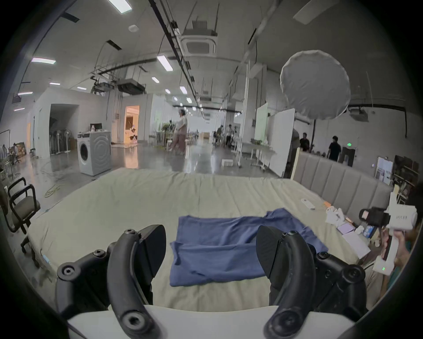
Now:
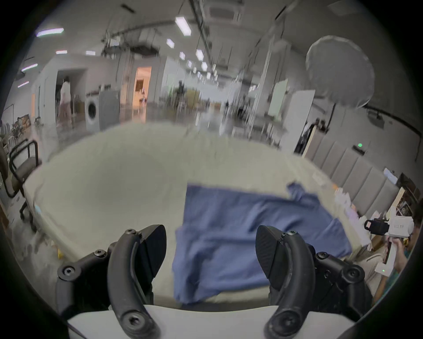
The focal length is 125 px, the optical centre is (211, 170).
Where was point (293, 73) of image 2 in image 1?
[273, 93]
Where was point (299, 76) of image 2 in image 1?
[279, 94]
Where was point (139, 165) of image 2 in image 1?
[128, 221]
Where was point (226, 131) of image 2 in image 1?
[216, 161]
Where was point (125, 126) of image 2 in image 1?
[115, 174]
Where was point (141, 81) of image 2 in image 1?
[131, 118]
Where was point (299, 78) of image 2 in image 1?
[279, 96]
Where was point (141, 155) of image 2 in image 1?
[130, 209]
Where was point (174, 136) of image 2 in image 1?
[160, 184]
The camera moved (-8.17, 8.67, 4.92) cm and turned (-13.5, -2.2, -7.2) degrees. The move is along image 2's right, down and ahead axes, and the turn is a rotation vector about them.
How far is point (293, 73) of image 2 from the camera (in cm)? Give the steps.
Match in image 1: (273, 93)
Lens distortion: too large to triangulate
Depth ≈ 459.1 cm
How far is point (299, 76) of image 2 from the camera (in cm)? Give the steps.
Match in image 1: (279, 94)
Lens distortion: too large to triangulate
Depth ≈ 459.5 cm
